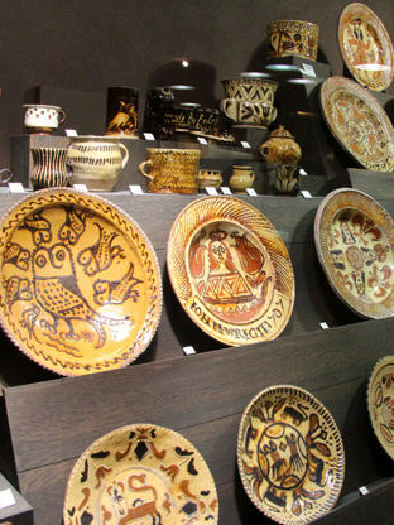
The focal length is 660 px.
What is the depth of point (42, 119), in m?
2.029
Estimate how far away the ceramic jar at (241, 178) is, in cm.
234.4
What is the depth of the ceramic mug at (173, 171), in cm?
207.6
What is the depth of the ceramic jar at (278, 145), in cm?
247.1
